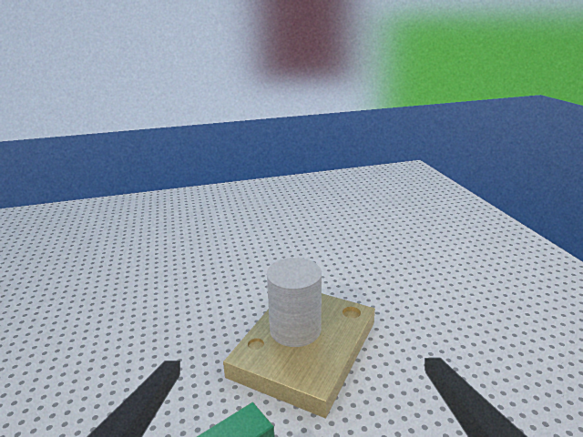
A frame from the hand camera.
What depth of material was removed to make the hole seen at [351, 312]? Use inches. About 0.2 inches.
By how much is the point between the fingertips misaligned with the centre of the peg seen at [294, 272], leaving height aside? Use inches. About 8.6 inches.
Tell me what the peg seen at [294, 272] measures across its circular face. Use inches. About 2.0 inches.
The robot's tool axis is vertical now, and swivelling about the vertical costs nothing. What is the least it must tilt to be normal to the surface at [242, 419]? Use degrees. About 0 deg.
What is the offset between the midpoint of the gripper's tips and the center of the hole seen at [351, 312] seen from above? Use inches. About 9.8 inches.
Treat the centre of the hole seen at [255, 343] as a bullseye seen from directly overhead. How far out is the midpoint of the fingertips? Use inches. About 8.0 inches.
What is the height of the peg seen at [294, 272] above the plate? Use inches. About 2.6 inches.
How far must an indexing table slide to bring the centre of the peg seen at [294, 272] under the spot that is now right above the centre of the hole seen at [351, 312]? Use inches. About 2.5 inches.
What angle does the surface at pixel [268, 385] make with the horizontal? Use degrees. About 90 deg.
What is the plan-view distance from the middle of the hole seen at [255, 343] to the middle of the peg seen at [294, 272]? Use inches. About 1.7 inches.
